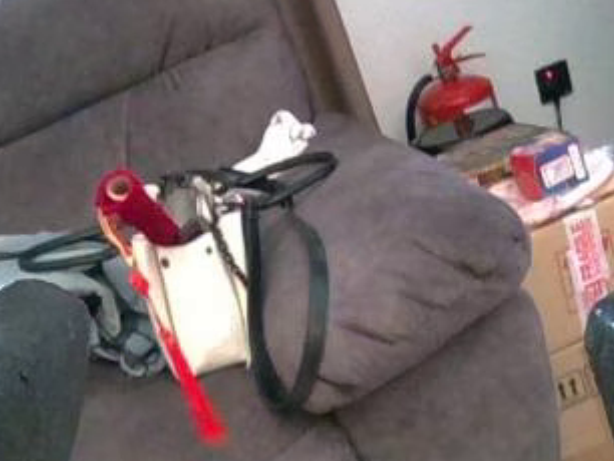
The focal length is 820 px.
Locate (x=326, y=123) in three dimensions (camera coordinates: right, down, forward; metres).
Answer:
(0.025, -0.157, 1.208)

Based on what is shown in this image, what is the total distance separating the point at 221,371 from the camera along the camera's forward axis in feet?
2.976

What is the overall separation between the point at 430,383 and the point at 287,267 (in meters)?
0.189

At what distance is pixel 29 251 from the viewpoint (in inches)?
38.99

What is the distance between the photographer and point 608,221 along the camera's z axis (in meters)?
1.030

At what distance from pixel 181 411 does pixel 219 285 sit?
143 mm

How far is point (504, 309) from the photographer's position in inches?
31.80

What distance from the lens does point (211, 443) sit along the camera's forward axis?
0.814 meters

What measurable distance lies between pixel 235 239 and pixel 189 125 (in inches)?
13.21

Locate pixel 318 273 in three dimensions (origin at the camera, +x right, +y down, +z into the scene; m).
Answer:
(0.009, 0.044, 0.807)

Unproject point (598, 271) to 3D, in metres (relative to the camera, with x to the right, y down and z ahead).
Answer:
(0.371, 0.054, 1.044)

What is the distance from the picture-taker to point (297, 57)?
1.255m

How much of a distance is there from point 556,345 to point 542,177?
0.220 metres

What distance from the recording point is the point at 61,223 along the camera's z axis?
1.140m

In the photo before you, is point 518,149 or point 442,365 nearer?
point 442,365

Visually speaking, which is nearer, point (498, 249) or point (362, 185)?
point (498, 249)

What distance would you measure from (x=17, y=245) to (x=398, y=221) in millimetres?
503

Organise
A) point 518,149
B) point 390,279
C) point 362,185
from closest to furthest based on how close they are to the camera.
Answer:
1. point 390,279
2. point 362,185
3. point 518,149

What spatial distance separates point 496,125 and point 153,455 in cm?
84.4

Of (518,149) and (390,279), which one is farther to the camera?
(518,149)

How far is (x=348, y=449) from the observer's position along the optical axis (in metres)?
0.810

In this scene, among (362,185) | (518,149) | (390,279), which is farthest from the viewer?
(518,149)

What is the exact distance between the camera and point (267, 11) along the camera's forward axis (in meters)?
1.237
